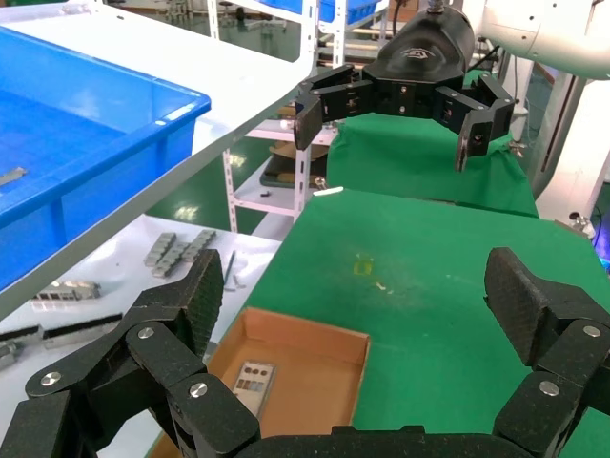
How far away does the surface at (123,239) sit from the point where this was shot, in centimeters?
102.1 centimeters
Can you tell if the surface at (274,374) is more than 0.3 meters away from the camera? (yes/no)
yes
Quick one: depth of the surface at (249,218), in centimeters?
227.0 centimeters
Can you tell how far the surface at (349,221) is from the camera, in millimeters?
879 millimeters
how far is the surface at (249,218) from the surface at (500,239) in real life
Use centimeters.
159.7 centimeters
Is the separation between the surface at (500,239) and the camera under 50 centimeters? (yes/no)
no
